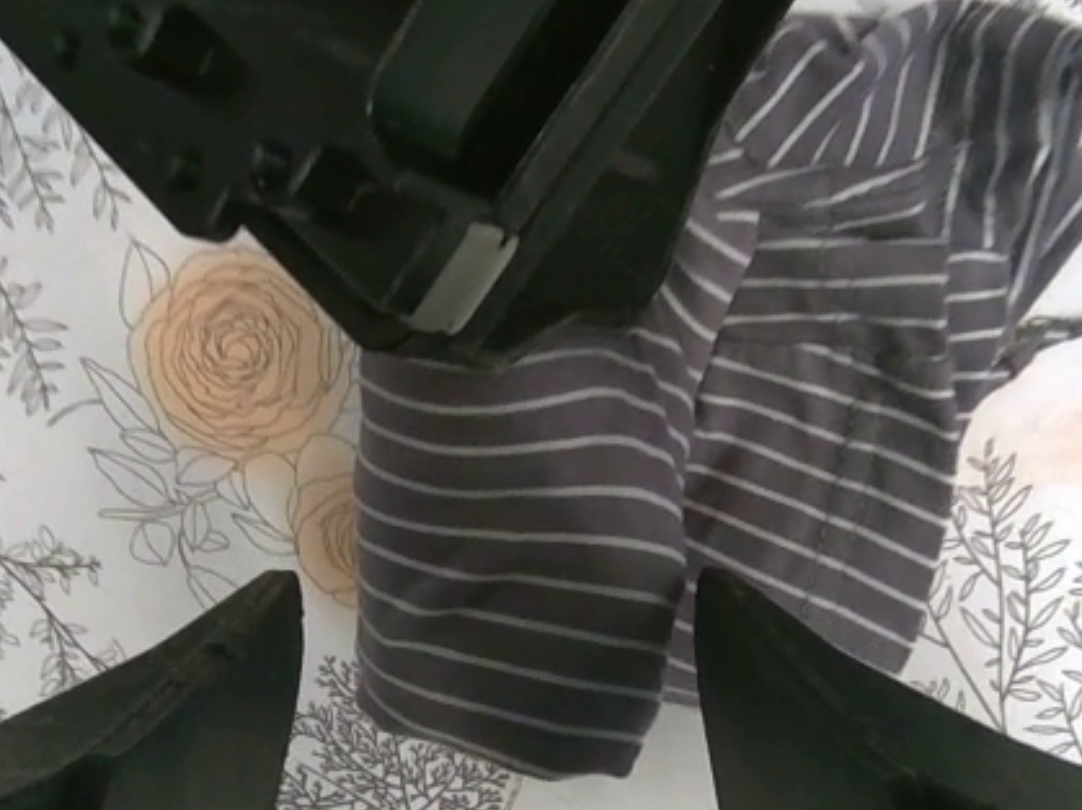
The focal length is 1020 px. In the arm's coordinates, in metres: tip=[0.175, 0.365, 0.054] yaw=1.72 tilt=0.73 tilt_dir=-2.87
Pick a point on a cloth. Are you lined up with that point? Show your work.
Cloth: at (899, 189)
Spot straight below the gripper: (497, 595)
Error right in the picture ≈ 0.060 m
Error up in the picture ≈ 0.061 m
Picture right, in the arm's axes = (cos(yaw), sin(yaw)) = (cos(1.72), sin(1.72)) = (-0.149, 0.989)
Picture up, in the arm's axes = (-sin(yaw), cos(yaw)) = (-0.989, -0.149)
Move = error right × picture right + error up × picture up = 0.060 × (-0.149, 0.989) + 0.061 × (-0.989, -0.149) = (-0.069, 0.050) m
Target = tip + move = (0.175, 0.365) + (-0.069, 0.050) = (0.106, 0.415) m
Distance to move = √((-0.069)² + 0.050²) = 0.085 m
Lined up (within 0.02 m)? 0.085 ≥ 0.02, so no
